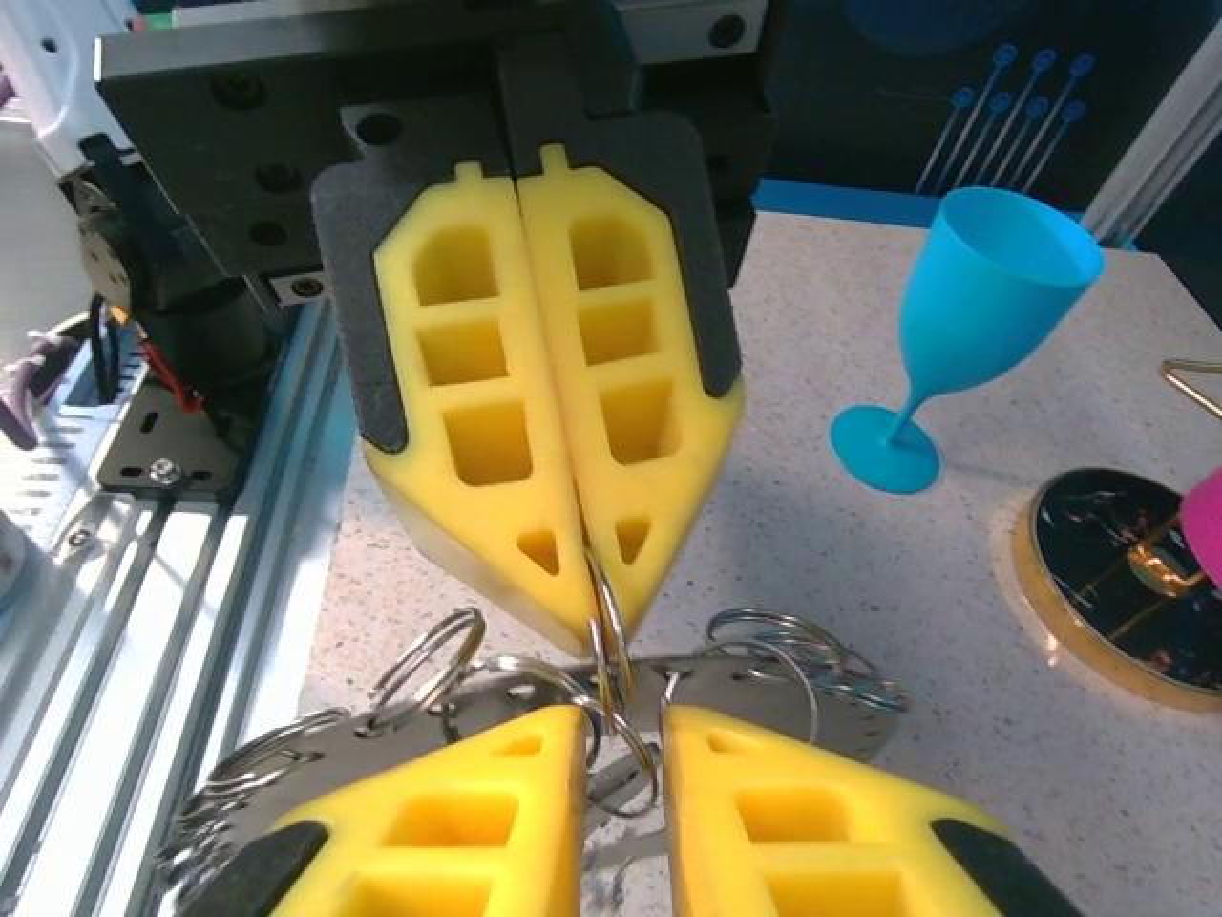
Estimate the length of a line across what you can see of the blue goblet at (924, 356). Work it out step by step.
Real size ≈ 18.3 cm
Edges: (843, 459), (1047, 204)
Size in the image = sqrt((1047 - 843)^2 + (459 - 204)^2) = 327 px
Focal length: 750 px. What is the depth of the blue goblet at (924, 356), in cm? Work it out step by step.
Distance from the camera = focal length * real size / size in the image = 750 * 18.3 / 327 = 42.0 cm
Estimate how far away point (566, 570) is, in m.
0.096
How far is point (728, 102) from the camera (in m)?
0.132
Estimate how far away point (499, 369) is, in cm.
10.2
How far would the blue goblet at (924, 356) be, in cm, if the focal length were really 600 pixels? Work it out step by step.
Distance from the camera = focal length * real size / size in the image = 600 * 18.3 / 327 = 33.6 cm
